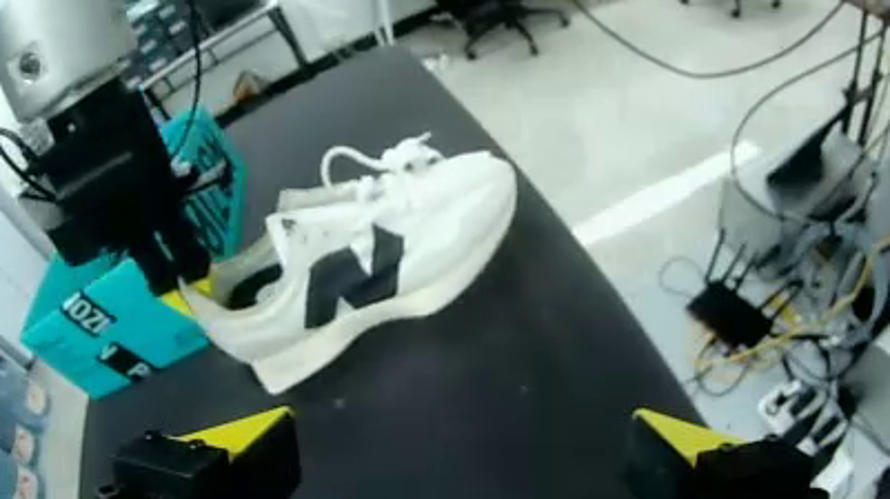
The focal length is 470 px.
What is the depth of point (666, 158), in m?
1.606
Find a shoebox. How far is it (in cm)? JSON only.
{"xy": [100, 327], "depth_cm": 42.7}
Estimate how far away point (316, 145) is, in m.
0.763
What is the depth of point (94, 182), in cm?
20.8
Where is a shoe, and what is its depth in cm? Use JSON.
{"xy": [371, 249], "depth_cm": 34.4}
